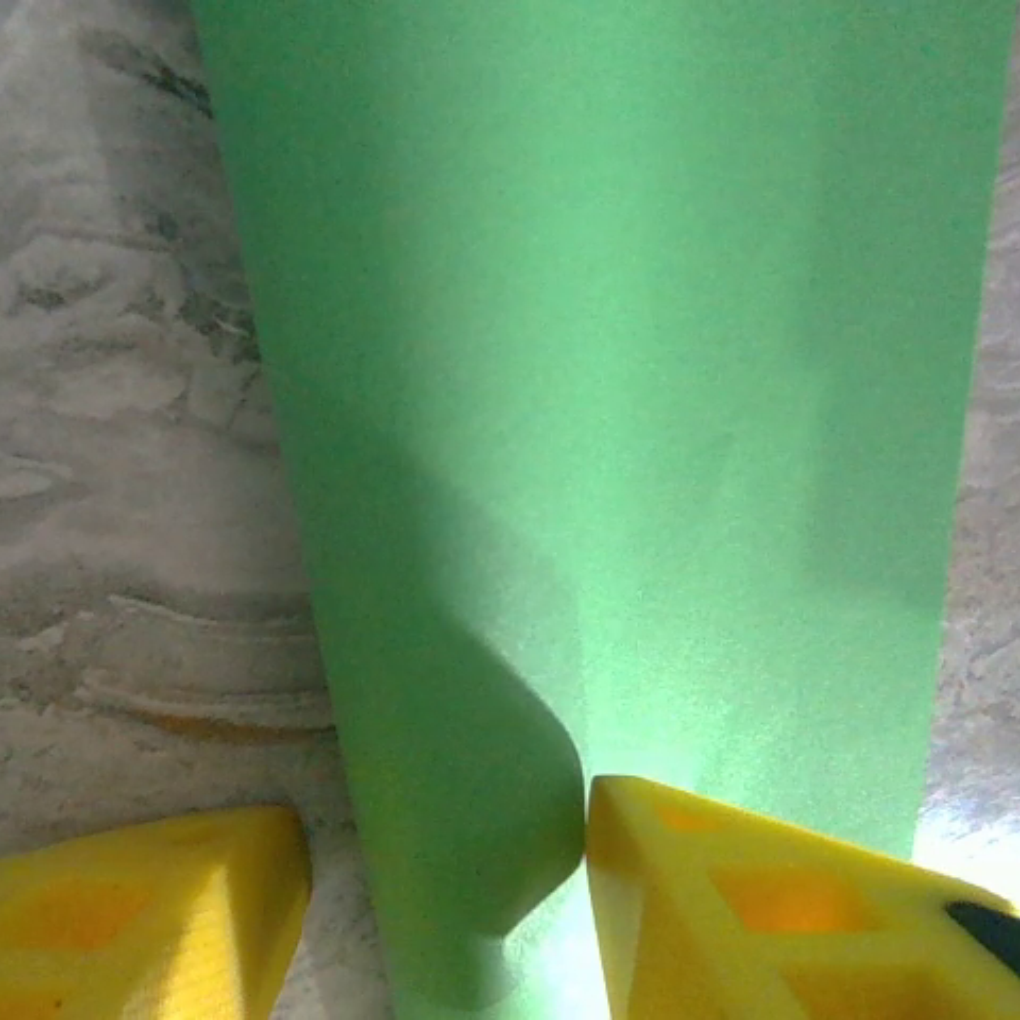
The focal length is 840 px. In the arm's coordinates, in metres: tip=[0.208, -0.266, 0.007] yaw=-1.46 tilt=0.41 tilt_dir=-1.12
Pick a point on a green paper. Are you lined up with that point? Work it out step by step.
Green paper: at (613, 275)
Going straight down, the gripper lands at: (425, 824)
Offset right in the picture ≈ 0.019 m
Offset up in the picture ≈ 0.058 m
Picture right, in the arm's axes = (cos(yaw), sin(yaw)) = (cos(-1.46), sin(-1.46)) = (0.111, -0.994)
Picture up, in the arm's axes = (-sin(yaw), cos(yaw)) = (0.994, 0.111)
Move = offset right × picture right + offset up × picture up = 0.019 × (0.111, -0.994) + 0.058 × (0.994, 0.111) = (0.060, -0.012) m
Goal = tip + move = (0.208, -0.266) + (0.060, -0.012) = (0.268, -0.278) m
Distance to move = √(0.060² + (-0.012)²) = 0.061 m
Lined up (within 0.02 m)? 0.061 ≥ 0.02, so no
